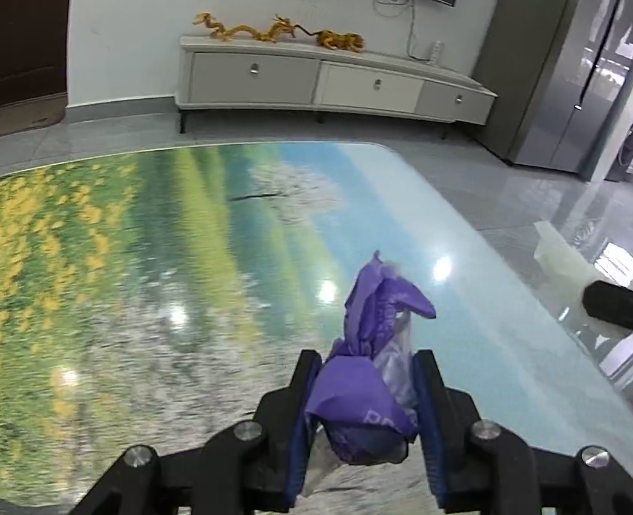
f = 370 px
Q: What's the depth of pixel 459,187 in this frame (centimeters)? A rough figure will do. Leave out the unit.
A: 160
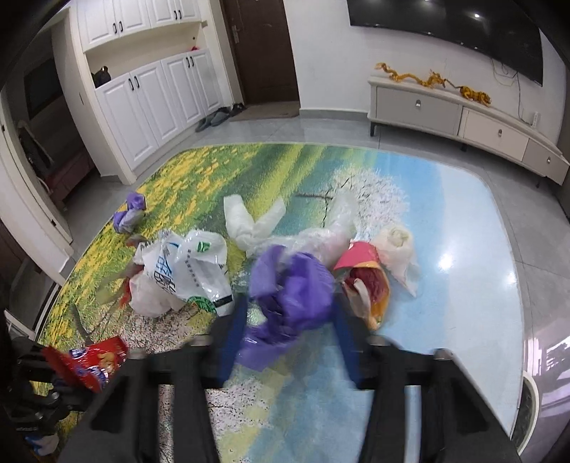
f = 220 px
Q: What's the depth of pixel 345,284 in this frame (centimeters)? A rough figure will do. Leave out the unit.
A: 14
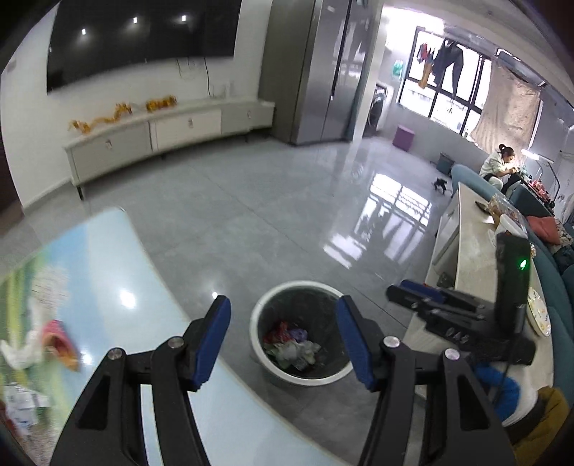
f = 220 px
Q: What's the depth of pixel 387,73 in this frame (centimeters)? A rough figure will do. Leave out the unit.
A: 243
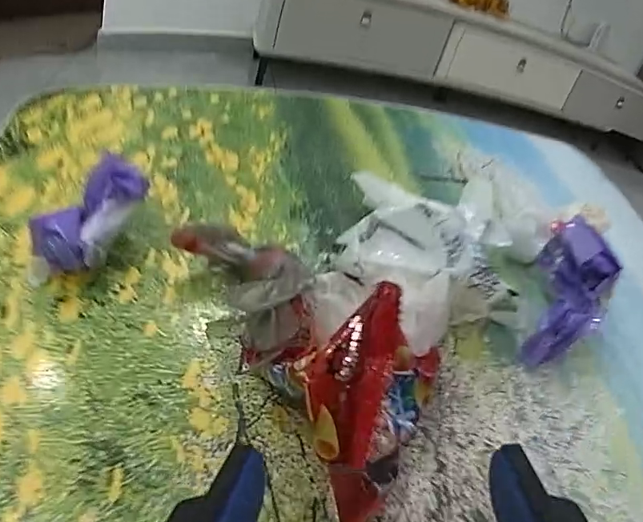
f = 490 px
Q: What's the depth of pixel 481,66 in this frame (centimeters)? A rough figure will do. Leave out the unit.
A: 167
